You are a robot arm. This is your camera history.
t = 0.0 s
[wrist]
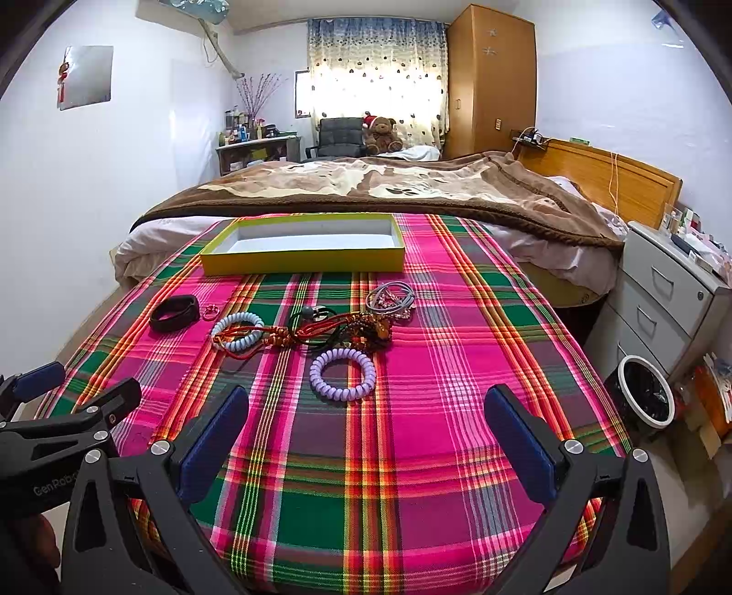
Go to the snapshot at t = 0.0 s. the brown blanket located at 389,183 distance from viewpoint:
1161 millimeters
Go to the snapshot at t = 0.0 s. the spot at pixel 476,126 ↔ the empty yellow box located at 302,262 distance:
2092 millimeters
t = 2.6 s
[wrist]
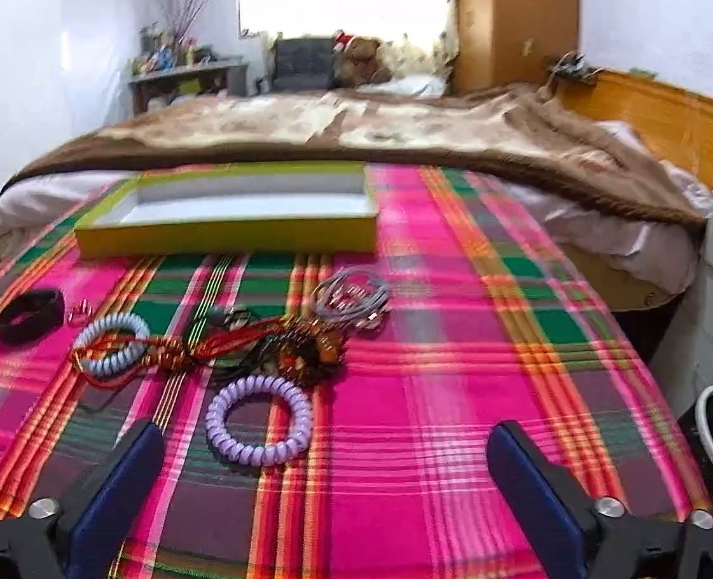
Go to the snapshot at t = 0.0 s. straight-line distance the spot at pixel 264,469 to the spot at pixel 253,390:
70 millimeters
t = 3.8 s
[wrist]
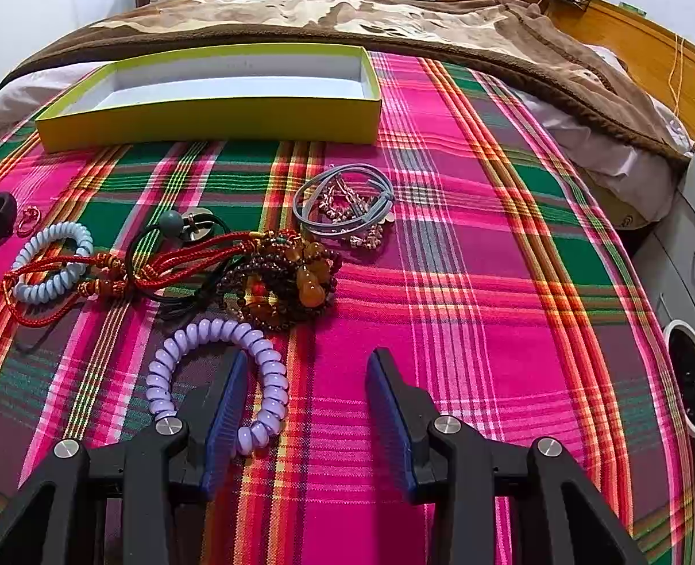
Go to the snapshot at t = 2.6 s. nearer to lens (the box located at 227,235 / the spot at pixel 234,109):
The box located at 227,235
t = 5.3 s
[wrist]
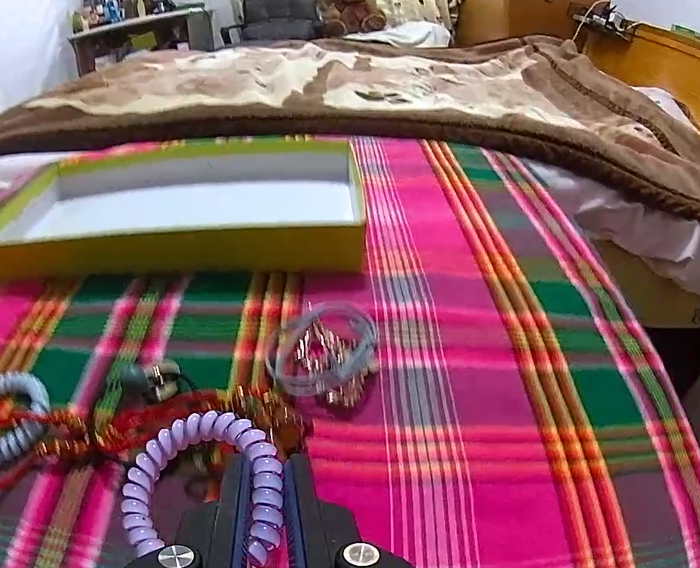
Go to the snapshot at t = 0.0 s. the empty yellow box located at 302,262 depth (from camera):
347 millimeters
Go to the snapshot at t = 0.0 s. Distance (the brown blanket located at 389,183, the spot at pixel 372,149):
1516 millimeters
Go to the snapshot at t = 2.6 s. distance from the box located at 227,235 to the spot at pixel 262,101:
1604 millimeters
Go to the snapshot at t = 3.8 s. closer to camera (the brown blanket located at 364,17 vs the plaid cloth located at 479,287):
The plaid cloth
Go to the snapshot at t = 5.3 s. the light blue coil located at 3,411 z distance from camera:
161 millimeters
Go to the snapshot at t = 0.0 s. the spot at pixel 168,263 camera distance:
385 millimeters
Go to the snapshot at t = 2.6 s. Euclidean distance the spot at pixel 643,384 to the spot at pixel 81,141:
1191 millimeters
